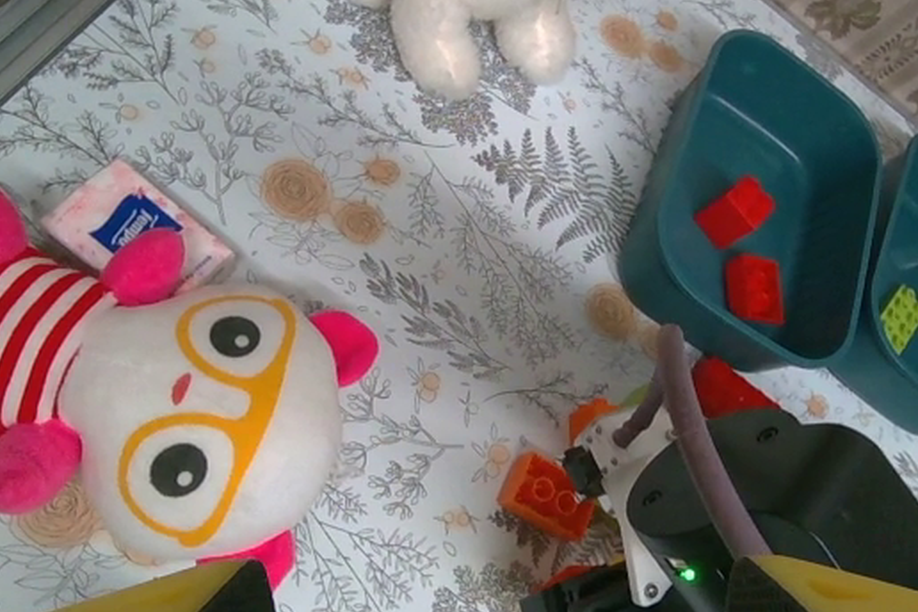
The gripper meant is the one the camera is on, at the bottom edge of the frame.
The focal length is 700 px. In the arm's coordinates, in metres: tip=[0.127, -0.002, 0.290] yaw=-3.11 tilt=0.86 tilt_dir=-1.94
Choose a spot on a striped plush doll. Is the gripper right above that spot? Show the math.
Striped plush doll: pixel (178, 415)
Spot straight below the gripper: (261, 575)
Offset right in the image ≈ -0.045 m
Offset up in the image ≈ 0.060 m
Image right, in the arm's axes = (cos(yaw), sin(yaw)) = (cos(-3.11), sin(-3.11)) = (-1.000, -0.032)
Image up, in the arm's axes = (-sin(yaw), cos(yaw)) = (0.032, -1.000)
Move = offset right × image right + offset up × image up = -0.045 × (-1.000, -0.032) + 0.060 × (0.032, -1.000) = (0.047, -0.059) m
Goal = tip + move = (0.127, -0.002) + (0.047, -0.059) = (0.174, -0.061) m
Length of the move = √(0.047² + (-0.059)²) = 0.075 m
Lined up (within 0.02 m)? 0.075 ≥ 0.02, so no
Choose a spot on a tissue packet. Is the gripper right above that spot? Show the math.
Tissue packet: pixel (125, 228)
Spot straight below the gripper: (261, 575)
Offset right in the image ≈ -0.081 m
Offset up in the image ≈ 0.160 m
Image right, in the arm's axes = (cos(yaw), sin(yaw)) = (cos(-3.11), sin(-3.11)) = (-1.000, -0.032)
Image up, in the arm's axes = (-sin(yaw), cos(yaw)) = (0.032, -1.000)
Move = offset right × image right + offset up × image up = -0.081 × (-1.000, -0.032) + 0.160 × (0.032, -1.000) = (0.086, -0.157) m
Goal = tip + move = (0.127, -0.002) + (0.086, -0.157) = (0.213, -0.159) m
Length of the move = √(0.086² + (-0.157)²) = 0.179 m
Lined up (within 0.02 m)? 0.179 ≥ 0.02, so no
